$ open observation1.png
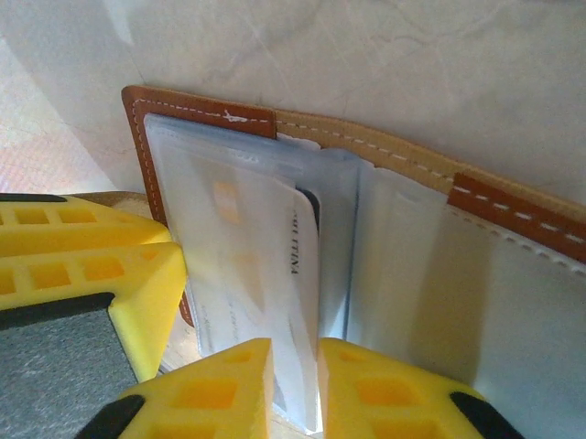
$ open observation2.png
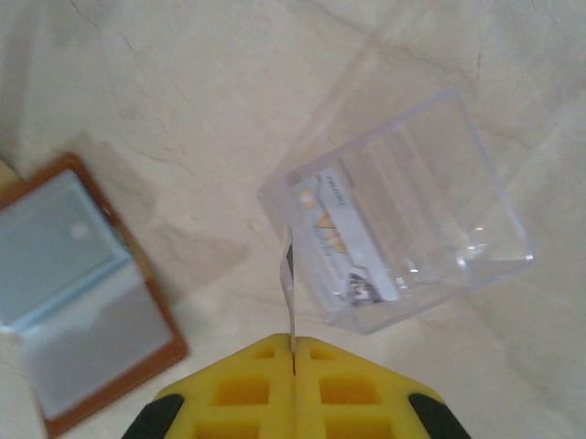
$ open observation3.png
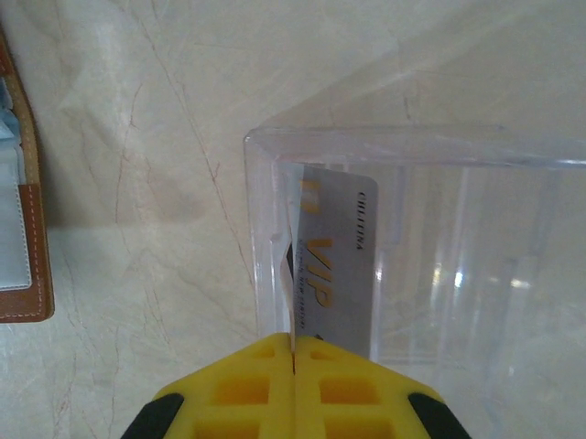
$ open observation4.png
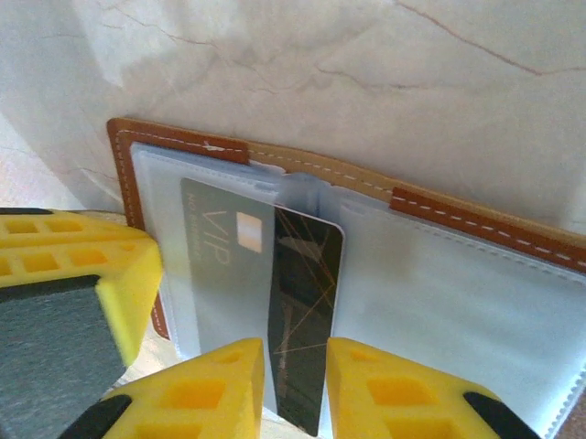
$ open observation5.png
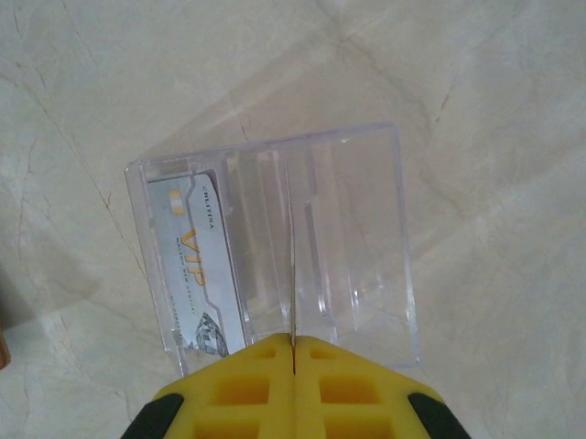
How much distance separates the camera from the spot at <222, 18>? 0.182 meters.
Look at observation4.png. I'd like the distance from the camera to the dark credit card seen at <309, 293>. 0.098 meters.
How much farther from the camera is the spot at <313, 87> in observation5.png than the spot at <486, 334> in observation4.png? 0.116 meters.
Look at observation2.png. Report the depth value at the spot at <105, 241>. 0.234 meters.
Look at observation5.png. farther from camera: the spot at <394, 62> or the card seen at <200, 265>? The spot at <394, 62>.
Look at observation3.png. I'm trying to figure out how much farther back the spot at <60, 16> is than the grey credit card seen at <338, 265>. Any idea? 0.036 meters.
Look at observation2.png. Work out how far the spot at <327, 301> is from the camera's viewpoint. 0.251 meters.
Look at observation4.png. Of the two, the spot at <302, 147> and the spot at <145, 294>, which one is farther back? The spot at <145, 294>.
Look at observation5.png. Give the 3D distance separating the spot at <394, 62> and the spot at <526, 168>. 0.107 meters.
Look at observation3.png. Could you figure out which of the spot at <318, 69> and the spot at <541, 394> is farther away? The spot at <541, 394>.
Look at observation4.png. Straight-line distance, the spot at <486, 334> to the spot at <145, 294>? 0.099 meters.
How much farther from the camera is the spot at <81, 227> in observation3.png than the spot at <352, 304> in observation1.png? 0.077 meters.
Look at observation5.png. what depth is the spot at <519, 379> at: 0.240 meters.
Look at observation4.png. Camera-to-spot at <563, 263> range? 0.068 meters.
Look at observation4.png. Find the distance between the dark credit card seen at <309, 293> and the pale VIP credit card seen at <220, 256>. 0.032 meters.
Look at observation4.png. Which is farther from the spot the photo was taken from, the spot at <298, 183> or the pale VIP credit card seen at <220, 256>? The pale VIP credit card seen at <220, 256>.
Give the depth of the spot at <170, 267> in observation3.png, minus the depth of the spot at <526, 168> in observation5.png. -0.054 meters.
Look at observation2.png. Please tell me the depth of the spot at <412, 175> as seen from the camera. 0.247 meters.
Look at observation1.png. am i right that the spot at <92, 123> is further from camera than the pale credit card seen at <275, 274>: Yes.
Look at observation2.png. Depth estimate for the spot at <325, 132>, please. 0.245 meters.
